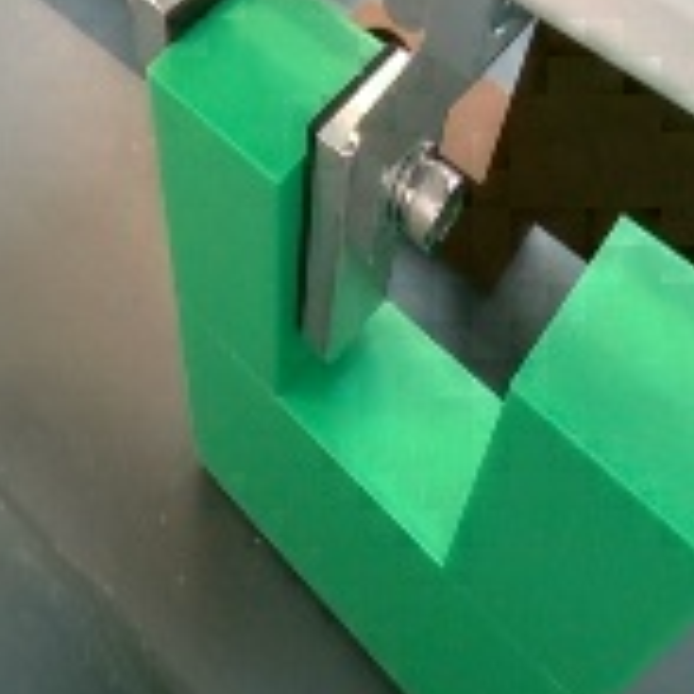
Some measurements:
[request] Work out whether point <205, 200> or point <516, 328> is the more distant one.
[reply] Point <516, 328>.
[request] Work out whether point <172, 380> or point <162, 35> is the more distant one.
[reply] Point <172, 380>.
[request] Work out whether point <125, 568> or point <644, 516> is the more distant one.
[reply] Point <125, 568>.
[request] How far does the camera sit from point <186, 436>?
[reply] Approx. 208 millimeters.
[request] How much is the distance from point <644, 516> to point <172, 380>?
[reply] Approx. 148 millimeters.
